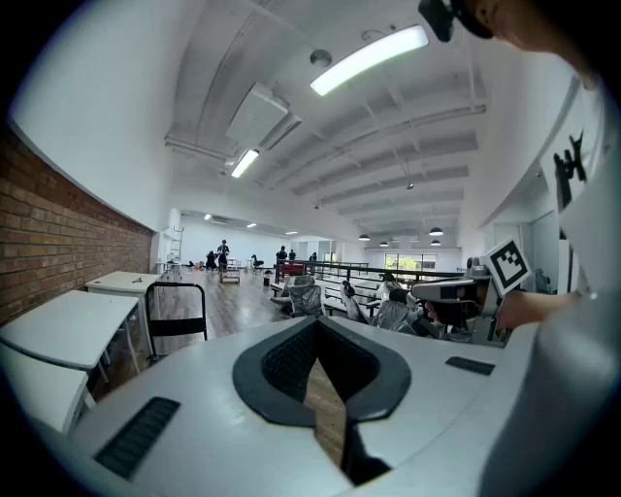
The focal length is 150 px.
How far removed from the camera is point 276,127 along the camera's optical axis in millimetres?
1632

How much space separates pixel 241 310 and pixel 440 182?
6.211 meters

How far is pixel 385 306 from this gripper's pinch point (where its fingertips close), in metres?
1.907

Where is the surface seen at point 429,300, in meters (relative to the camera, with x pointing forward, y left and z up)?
(0.195, -0.190, -0.088)

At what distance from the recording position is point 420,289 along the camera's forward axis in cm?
21.1

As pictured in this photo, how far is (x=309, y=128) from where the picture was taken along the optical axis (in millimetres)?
2243

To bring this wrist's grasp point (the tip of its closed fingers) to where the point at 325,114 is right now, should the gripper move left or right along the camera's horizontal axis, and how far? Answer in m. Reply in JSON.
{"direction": "right", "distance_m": 0.204}

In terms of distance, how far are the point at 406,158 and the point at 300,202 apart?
3856 mm

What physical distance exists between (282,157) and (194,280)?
4868 millimetres

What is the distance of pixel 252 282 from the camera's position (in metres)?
5.241

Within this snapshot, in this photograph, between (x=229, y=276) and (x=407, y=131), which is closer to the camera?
(x=407, y=131)

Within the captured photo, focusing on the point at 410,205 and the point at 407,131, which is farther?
the point at 410,205

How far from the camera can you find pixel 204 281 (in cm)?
436.8

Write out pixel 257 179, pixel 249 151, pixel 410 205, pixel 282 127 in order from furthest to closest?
pixel 410 205 > pixel 257 179 > pixel 249 151 > pixel 282 127

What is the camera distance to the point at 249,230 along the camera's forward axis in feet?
19.127

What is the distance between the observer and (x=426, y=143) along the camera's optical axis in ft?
7.392

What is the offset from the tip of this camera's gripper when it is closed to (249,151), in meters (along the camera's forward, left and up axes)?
(2.002, 1.073, 1.659)

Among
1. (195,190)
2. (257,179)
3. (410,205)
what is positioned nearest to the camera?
(195,190)

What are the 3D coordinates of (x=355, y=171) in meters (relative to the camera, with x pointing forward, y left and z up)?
(3.719, -1.184, 2.094)

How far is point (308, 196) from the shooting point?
18.153 ft

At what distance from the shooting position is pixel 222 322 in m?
1.941

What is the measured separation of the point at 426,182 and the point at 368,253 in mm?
3453

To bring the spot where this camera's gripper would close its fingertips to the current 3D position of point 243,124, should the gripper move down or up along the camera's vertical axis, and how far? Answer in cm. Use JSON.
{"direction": "up", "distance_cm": 162.4}

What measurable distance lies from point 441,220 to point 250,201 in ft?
25.597

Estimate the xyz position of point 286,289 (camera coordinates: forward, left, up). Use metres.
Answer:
(3.081, 0.568, -0.938)

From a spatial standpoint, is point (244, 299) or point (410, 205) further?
point (410, 205)

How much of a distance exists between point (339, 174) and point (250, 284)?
4662 mm
